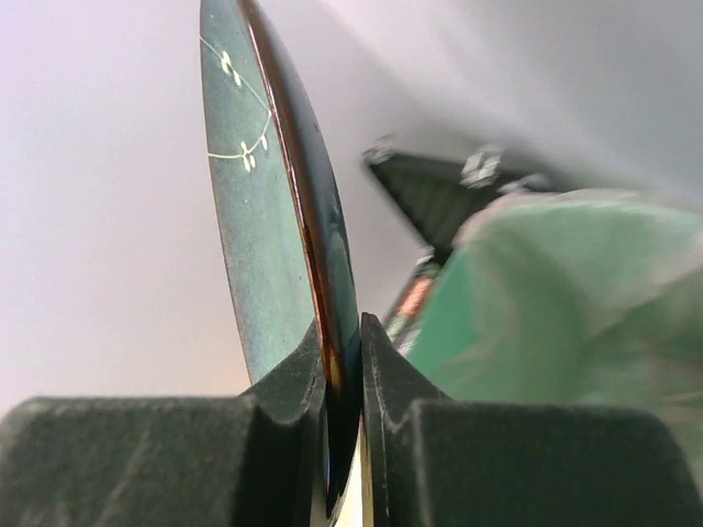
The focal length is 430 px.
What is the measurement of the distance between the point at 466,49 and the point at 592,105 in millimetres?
109

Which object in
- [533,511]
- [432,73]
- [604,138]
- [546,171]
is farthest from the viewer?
[432,73]

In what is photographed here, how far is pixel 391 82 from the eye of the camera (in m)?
0.579

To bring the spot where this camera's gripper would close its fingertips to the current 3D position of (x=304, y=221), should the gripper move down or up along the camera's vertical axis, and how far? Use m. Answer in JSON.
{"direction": "up", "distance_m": 0.030}

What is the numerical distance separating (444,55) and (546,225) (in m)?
0.161

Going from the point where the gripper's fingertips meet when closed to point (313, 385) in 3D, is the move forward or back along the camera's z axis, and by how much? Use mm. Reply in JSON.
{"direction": "back", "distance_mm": 65}

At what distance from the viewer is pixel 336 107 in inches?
22.45

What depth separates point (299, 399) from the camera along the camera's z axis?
7.6cm

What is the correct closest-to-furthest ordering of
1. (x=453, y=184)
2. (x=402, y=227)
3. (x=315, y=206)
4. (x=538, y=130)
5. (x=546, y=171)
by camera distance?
(x=315, y=206), (x=538, y=130), (x=546, y=171), (x=453, y=184), (x=402, y=227)

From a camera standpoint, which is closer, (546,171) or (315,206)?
(315,206)

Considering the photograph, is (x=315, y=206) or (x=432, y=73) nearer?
(x=315, y=206)

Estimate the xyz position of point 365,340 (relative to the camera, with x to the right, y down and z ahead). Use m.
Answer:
(0.003, 0.019, 0.113)

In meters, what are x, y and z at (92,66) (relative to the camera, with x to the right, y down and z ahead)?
(-0.277, -0.216, 0.457)

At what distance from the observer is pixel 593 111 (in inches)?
9.50

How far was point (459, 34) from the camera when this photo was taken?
29.2 centimetres

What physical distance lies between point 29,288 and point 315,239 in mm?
591

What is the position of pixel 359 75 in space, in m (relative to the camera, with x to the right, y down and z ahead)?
(0.010, -0.252, 0.562)

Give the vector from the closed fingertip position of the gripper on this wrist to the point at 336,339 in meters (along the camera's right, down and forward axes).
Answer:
(-0.002, -0.002, -0.047)

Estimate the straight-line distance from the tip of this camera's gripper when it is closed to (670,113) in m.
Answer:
0.175

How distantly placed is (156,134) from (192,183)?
0.072 meters

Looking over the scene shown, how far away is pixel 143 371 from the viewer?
65.6 centimetres

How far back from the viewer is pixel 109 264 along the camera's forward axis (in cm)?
56.1

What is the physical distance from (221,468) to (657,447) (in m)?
0.032

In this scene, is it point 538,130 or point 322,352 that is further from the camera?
point 538,130

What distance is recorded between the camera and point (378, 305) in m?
0.761

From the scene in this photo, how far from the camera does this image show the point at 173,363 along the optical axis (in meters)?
0.668

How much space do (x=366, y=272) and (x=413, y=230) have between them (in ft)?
0.343
